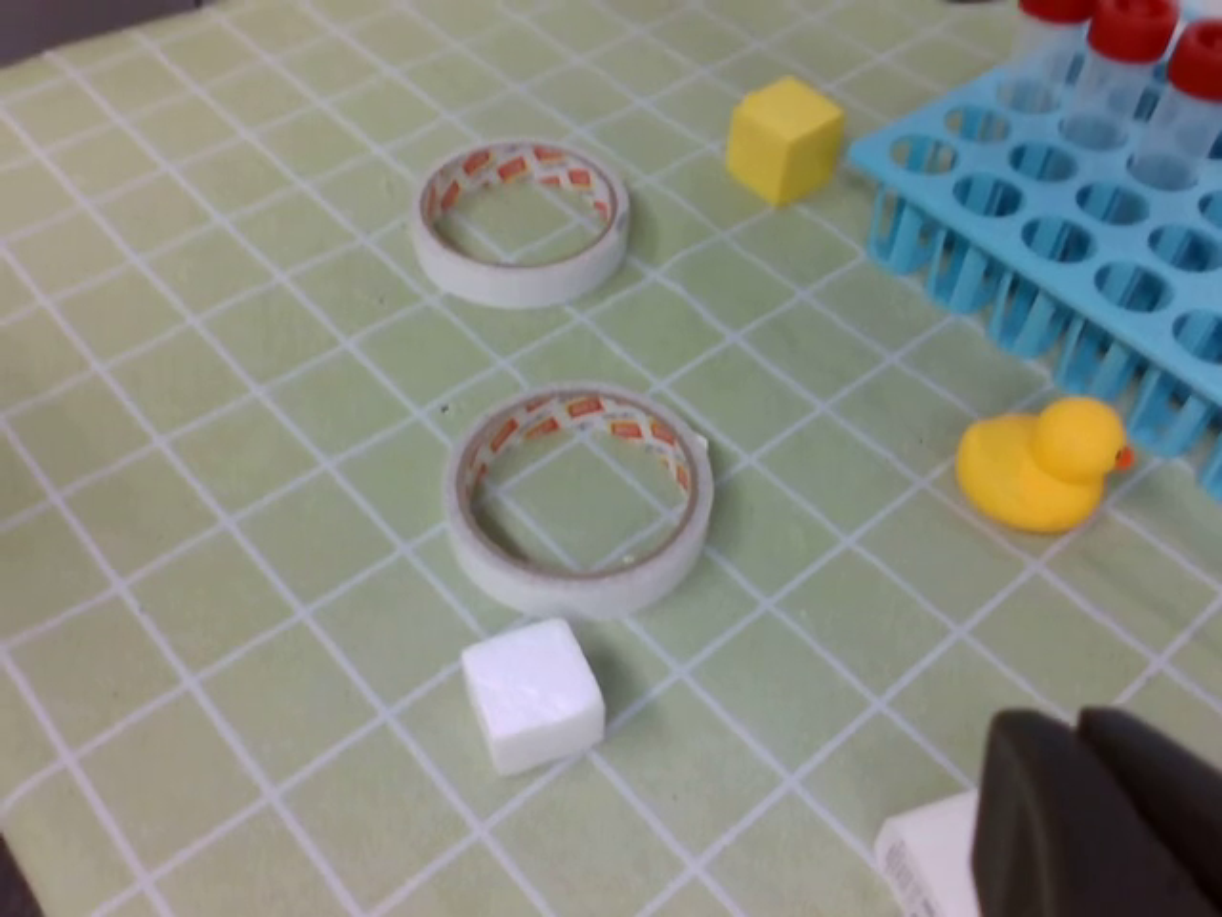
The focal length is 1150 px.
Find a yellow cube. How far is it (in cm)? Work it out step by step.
Pixel: (783, 134)
Opposite edges: (751, 190), (818, 89)
Size in pixels = √((818 - 751)² + (190 - 89)²) = 121 px
Real size ≈ 5.4 cm
Depth = focal length × real size / size in pixels = 1150 × 5.4 / 121 = 51.3 cm
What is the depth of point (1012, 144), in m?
0.488
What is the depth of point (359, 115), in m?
0.590
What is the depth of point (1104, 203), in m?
0.476
